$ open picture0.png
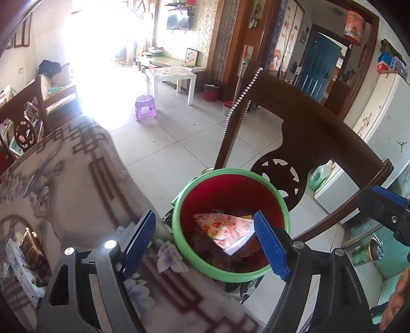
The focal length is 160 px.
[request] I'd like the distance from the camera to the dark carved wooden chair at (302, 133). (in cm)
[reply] The depth is 29.4 centimetres.
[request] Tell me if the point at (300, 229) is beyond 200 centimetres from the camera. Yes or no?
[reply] no
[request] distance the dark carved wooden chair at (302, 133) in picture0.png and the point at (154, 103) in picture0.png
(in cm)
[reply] roughly 177.4 centimetres
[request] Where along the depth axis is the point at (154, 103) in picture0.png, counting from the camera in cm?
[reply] That's 168.7 centimetres.
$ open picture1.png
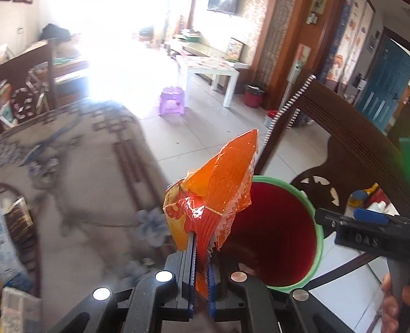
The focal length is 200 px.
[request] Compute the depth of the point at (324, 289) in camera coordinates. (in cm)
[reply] Depth: 88.6 centimetres.
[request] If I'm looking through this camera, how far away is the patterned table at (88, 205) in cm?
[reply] Its depth is about 28.2 centimetres.
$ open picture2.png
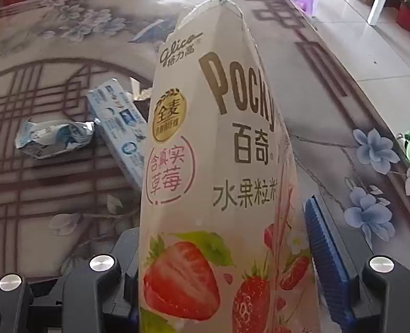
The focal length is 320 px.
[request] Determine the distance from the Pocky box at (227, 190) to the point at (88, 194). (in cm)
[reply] Around 25.7 centimetres.
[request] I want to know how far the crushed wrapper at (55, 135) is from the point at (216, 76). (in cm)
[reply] Roughly 26.8 centimetres in a straight line.
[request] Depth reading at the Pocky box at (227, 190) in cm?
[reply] Maybe 7.4 centimetres.
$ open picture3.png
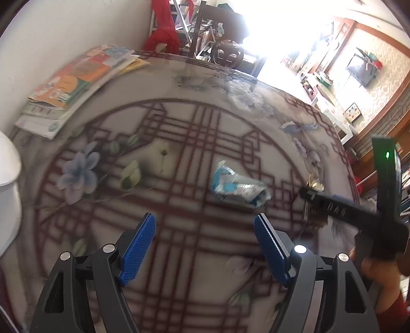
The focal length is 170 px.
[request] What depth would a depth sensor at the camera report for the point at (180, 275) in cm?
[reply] I'd say 14.6 centimetres.
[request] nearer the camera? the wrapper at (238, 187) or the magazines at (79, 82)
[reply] That would be the wrapper.
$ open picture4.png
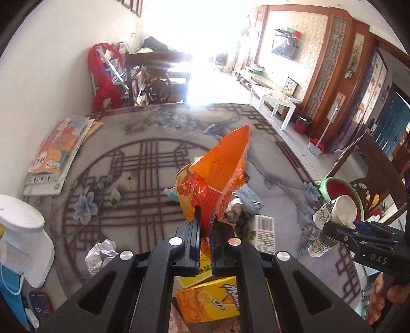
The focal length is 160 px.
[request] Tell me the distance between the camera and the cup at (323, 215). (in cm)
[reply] The camera is 17.7 centimetres from the cup at (323, 215).
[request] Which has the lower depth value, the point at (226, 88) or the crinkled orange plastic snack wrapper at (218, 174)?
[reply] The crinkled orange plastic snack wrapper at (218, 174), by the look of it.
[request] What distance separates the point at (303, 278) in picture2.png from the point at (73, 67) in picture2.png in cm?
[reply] About 41.2 centimetres, straight-line.
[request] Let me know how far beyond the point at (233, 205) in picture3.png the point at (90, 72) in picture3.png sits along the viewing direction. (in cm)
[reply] I'd say 4.2 centimetres.
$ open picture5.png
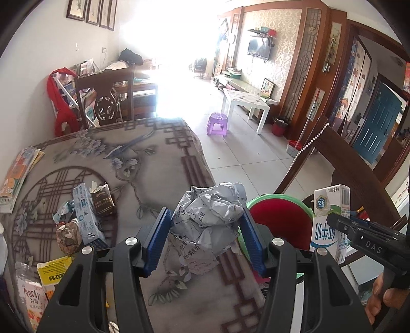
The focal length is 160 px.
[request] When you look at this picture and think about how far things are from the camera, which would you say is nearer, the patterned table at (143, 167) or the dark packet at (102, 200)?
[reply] The dark packet, it seems.
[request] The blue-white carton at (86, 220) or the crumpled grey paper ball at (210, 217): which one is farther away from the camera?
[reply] Looks like the blue-white carton.
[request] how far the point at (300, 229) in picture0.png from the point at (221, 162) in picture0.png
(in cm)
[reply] About 106.0 centimetres apart.
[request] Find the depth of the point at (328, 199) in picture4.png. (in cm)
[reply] 36.5 centimetres or so.
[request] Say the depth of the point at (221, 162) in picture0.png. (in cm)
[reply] I'd estimate 47.1 centimetres.
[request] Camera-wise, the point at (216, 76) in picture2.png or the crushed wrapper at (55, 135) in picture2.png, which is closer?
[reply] The point at (216, 76) in picture2.png is the nearer one.
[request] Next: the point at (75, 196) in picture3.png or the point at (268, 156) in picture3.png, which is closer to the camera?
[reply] The point at (75, 196) in picture3.png is nearer.
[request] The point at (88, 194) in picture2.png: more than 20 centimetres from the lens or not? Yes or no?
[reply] yes
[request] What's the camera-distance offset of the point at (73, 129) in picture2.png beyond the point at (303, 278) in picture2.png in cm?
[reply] Looks like 20.5 centimetres.
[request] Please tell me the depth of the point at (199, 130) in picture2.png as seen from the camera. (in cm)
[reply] Around 7.4 centimetres.
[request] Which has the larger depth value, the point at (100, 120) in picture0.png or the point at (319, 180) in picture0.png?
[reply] The point at (100, 120) in picture0.png is further.
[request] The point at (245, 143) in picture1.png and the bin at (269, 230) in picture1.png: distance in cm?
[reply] Around 41.3 centimetres, point to point.
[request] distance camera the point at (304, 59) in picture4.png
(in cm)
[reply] 177.1 centimetres.
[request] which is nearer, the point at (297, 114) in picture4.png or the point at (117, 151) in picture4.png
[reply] The point at (117, 151) in picture4.png is in front.
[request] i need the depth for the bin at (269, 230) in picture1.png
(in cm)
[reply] It's about 46.1 centimetres away.
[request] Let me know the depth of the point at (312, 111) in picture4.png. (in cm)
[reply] 195.3 centimetres from the camera.
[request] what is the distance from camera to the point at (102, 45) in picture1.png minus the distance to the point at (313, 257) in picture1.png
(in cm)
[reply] Close to 344.6 centimetres.
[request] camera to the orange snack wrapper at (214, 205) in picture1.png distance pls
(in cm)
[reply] Estimated at 10.8 centimetres.
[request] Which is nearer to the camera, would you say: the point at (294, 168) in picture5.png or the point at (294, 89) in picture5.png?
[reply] The closer one is the point at (294, 168) in picture5.png.
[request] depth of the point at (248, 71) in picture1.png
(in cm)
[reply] Roughly 231.6 centimetres from the viewpoint.
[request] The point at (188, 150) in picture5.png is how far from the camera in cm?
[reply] About 48.1 centimetres.
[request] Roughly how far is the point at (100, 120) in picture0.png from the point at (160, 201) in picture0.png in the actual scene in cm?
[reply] 143.2 centimetres
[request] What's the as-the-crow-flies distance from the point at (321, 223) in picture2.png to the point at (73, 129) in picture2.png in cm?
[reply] Just about 28.1 centimetres.
